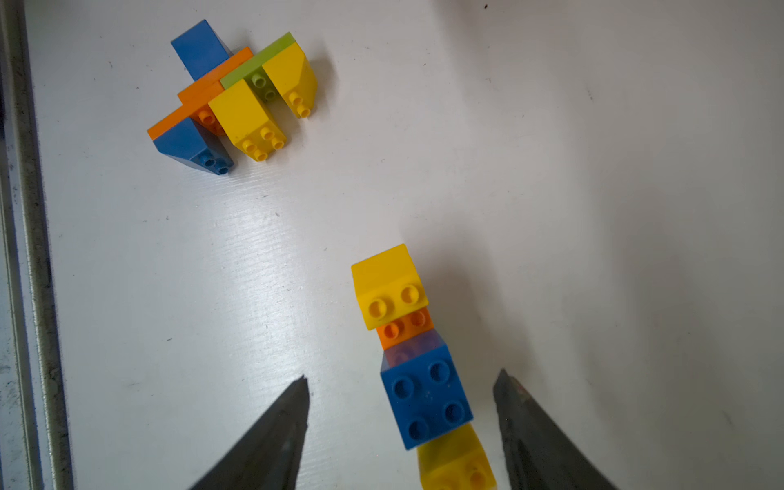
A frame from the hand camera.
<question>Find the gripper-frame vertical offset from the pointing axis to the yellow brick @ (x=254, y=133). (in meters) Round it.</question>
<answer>Go 0.06 meters up.</answer>
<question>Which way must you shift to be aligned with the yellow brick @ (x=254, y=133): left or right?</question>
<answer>From what I can see, left.</answer>
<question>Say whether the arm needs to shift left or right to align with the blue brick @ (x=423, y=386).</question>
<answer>The answer is right.</answer>
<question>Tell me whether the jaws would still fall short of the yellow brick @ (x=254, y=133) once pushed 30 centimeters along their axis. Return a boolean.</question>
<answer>False</answer>
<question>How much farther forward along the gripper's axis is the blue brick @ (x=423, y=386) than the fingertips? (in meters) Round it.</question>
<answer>About 0.02 meters.</answer>
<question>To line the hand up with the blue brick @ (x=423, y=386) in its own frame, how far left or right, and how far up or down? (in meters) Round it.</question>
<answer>It's 0.01 meters right and 0.02 meters down.</answer>
